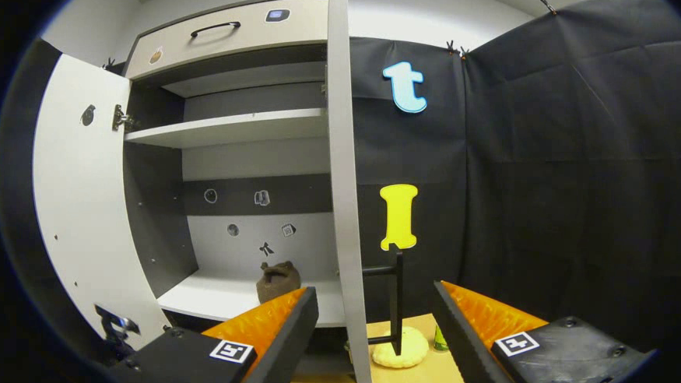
pixel <242, 5> depth from viewpoint: 0.366 metres
pixel <462, 159> depth from viewpoint: 1.106 metres
pixel <180, 36> depth from viewpoint: 0.358 metres
pixel <545, 254> depth from viewpoint: 0.634 metres
